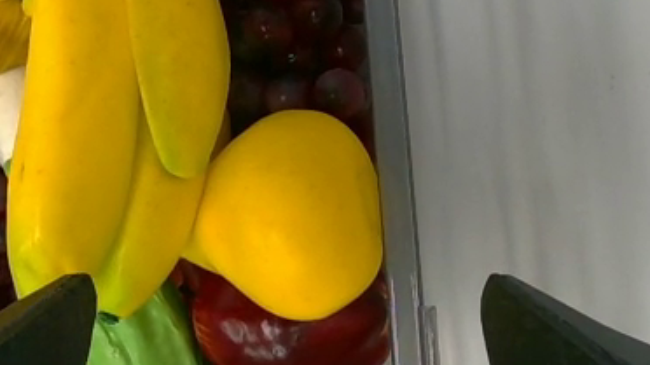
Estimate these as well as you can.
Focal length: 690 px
If you faced the camera, which of your ears, right or left, would be farther from the glossy green pepper at column 144, row 364?
[A] right [B] left
-> [B] left
If you stood in front of the camera, facing it, which way, left or right, would you turn your head to look straight at the glossy green pepper at column 144, row 364?
[A] left [B] right
-> [B] right
